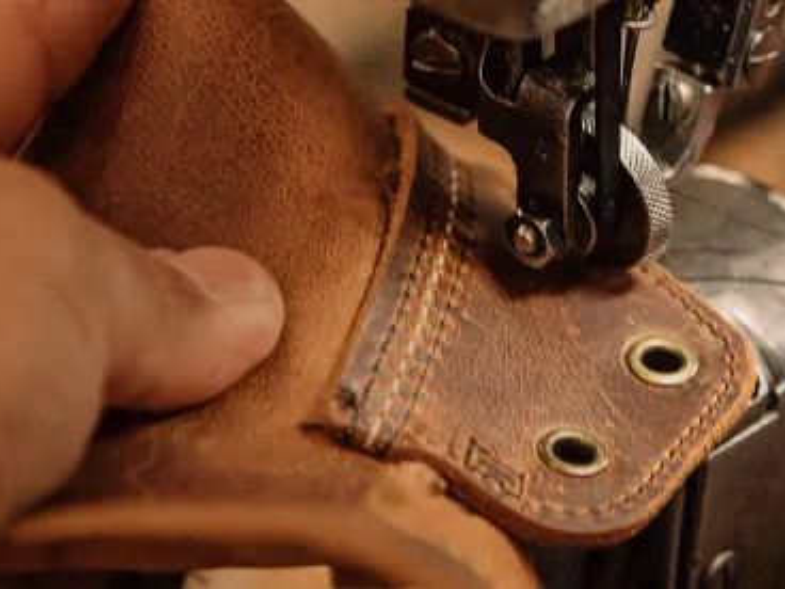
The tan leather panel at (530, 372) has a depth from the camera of twenty-nine centimetres.
